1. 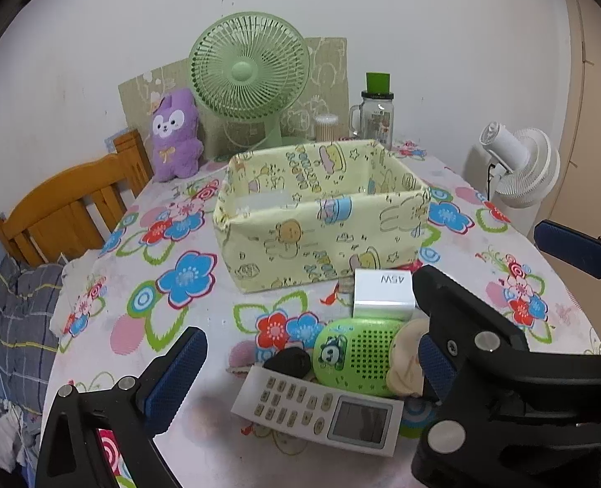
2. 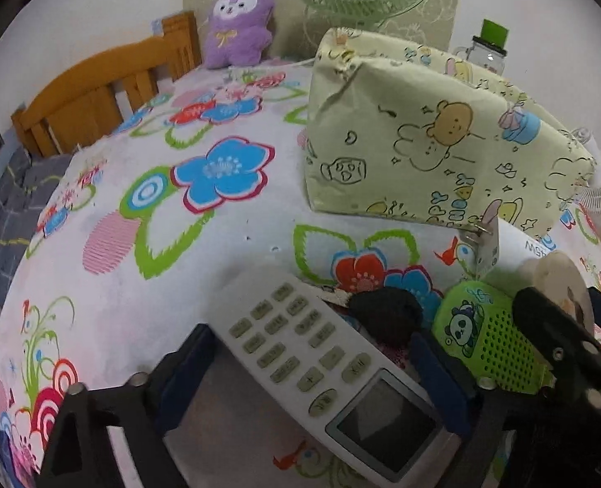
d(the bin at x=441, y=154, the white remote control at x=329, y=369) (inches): 4.4
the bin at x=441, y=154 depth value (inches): 4.3
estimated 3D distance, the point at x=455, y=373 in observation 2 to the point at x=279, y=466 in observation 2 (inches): 3.3
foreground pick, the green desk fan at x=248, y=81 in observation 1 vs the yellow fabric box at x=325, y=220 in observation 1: yellow fabric box
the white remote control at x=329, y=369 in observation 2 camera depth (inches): 3.5
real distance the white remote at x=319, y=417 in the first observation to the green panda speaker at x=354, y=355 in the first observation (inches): 2.5
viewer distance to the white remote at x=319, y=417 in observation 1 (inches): 5.8
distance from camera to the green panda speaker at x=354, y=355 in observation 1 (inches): 7.7
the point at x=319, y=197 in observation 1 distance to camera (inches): 14.3
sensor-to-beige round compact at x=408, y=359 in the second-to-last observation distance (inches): 6.8
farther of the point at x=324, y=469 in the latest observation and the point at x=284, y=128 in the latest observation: point at x=284, y=128 in the latest observation
